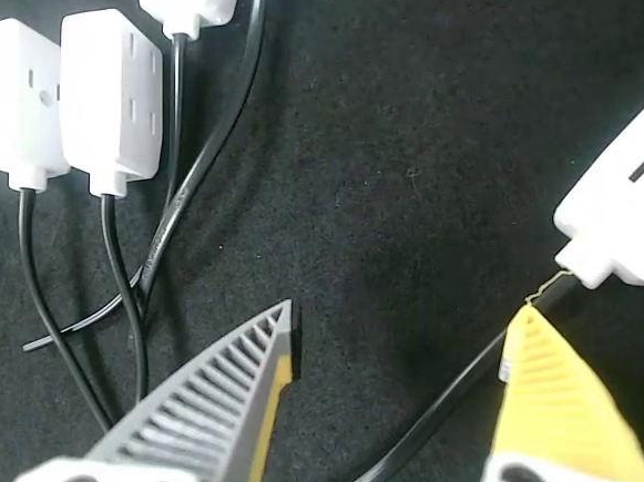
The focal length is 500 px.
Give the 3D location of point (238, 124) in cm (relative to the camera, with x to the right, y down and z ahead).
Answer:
(-3.0, -4.2, 18.3)

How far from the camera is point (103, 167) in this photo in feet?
0.561

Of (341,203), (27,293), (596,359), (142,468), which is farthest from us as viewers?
(27,293)

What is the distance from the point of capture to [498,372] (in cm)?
14.2

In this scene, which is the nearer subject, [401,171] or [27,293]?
[401,171]

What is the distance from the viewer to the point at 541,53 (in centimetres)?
15.2

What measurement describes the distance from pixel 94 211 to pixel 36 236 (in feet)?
0.101

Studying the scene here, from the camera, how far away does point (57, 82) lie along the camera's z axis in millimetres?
188

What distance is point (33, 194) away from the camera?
0.193 meters

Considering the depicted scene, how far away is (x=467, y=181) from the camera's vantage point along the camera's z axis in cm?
15.3

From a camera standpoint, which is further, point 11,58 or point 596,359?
point 11,58

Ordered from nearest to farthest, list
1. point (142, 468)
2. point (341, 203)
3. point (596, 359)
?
point (142, 468), point (596, 359), point (341, 203)

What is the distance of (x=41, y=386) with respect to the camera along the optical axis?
7.71 inches

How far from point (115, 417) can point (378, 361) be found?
100 mm

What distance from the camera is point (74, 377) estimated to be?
18.3 cm

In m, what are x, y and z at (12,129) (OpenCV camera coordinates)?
(-0.108, -0.039, 0.178)

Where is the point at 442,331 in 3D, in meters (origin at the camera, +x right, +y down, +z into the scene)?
(0.036, 0.027, 0.148)

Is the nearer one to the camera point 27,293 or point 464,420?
point 464,420

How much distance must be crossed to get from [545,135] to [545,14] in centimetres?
3.9

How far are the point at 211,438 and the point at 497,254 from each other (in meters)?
0.098

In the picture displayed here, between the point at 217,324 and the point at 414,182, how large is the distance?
0.082m

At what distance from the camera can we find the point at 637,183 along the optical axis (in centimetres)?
11.2

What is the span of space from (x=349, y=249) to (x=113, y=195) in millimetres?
86
